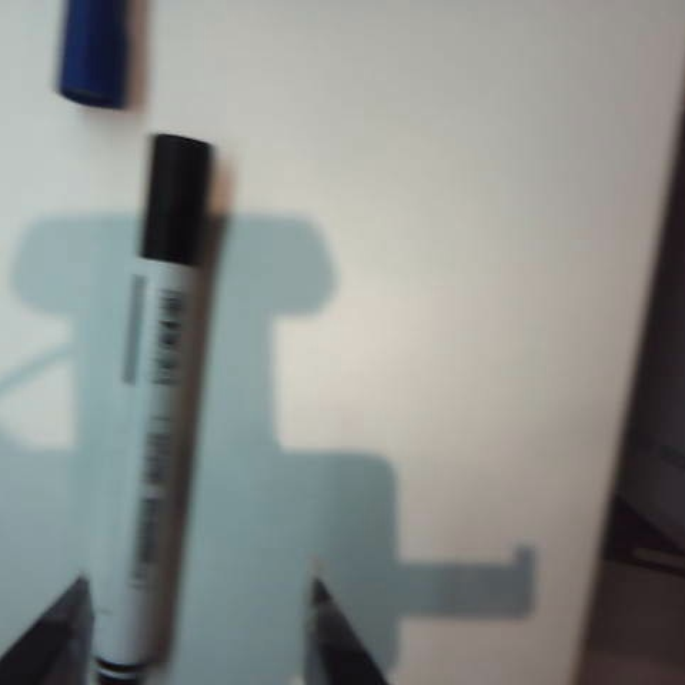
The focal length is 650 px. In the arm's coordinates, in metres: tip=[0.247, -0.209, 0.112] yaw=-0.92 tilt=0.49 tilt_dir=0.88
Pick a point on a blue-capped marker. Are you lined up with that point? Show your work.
Blue-capped marker: at (93, 74)
Where the gripper would land: (265, 474)
Gap right in the image ~ -0.042 m
Gap up in the image ~ 0.103 m
Image right, in the arm's axes = (cos(yaw), sin(yaw)) = (cos(-0.92), sin(-0.92)) = (0.606, -0.796)
Image up, in the arm's axes = (-sin(yaw), cos(yaw)) = (0.796, 0.606)
Move = gap right * image right + gap up * image up = -0.042 * (0.606, -0.796) + 0.103 * (0.796, 0.606) = (0.057, 0.096) m
New position = tip + move = (0.247, -0.209) + (0.057, 0.096) = (0.304, -0.113) m
Distance to move = sqrt(0.057**2 + 0.096**2) = 0.112 m
Lined up (within 0.02 m)? 0.112 >= 0.02, so no
